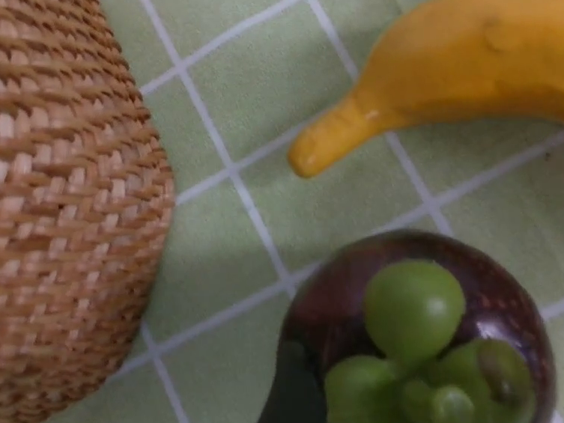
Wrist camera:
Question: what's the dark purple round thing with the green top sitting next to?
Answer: It's next to the yellow banana.

Question: How far is point (90, 352) from where the picture was taken in cm?
Answer: 16.9

Question: In this picture, how far from the camera is point (487, 371) in cm?
Answer: 12.5

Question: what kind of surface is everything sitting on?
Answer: a green surface with white grid lines

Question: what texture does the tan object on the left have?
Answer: It has a woven, wicker-like texture.

